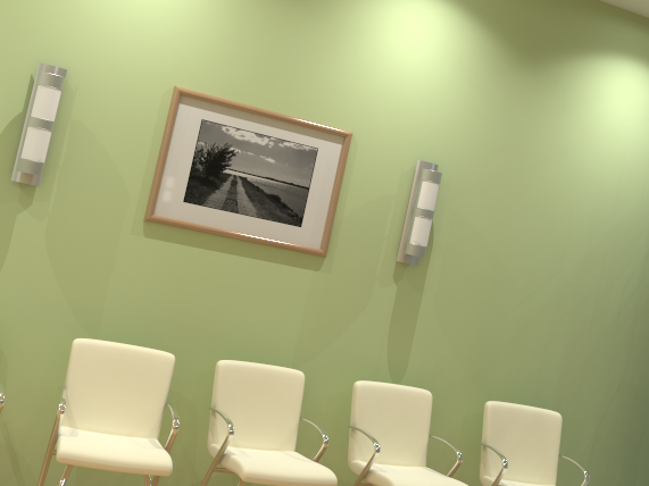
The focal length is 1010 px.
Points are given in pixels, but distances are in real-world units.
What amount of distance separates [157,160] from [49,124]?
0.57 metres

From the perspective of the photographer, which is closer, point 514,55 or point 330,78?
point 330,78

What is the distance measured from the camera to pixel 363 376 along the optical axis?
5624mm

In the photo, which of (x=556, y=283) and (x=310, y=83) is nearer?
(x=310, y=83)

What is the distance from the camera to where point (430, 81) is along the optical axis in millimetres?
5629

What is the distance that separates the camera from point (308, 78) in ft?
17.6

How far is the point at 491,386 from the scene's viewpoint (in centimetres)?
592

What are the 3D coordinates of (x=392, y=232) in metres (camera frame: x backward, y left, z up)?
(-5.62, -0.38, 0.06)

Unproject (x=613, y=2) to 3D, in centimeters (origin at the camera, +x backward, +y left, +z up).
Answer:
(-598, -176, 146)

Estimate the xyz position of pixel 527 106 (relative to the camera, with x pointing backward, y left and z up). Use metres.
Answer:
(-5.87, -1.20, 0.81)

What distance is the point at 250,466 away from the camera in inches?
184

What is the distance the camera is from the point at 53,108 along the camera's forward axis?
481cm

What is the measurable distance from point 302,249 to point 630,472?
2.63 meters

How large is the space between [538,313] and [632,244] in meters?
0.79

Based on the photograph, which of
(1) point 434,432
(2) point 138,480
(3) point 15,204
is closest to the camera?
(3) point 15,204

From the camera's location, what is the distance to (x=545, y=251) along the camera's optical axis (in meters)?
5.98

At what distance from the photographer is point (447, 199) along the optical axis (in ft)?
18.8

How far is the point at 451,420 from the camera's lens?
5.84 meters

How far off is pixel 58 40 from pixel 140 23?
0.41 meters

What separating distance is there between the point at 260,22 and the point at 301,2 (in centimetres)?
25

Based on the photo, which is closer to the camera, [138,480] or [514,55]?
[138,480]

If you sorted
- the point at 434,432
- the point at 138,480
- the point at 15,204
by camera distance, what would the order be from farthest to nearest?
1. the point at 434,432
2. the point at 138,480
3. the point at 15,204

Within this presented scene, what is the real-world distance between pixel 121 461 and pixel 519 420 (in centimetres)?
239
